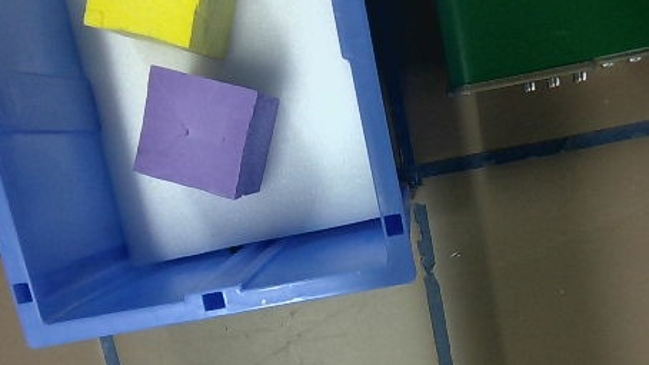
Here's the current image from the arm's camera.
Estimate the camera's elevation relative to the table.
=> The camera is at 45.2 centimeters.
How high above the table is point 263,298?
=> Its height is 13.9 centimeters.
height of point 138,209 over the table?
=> It's 3.7 centimeters up.
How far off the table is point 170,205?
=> It's 3.7 centimeters up.
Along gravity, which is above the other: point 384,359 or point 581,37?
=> It's point 581,37.
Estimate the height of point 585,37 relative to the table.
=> It's 7.1 centimeters up.
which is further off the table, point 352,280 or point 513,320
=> It's point 352,280.
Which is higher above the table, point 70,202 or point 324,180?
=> Point 70,202 is higher.
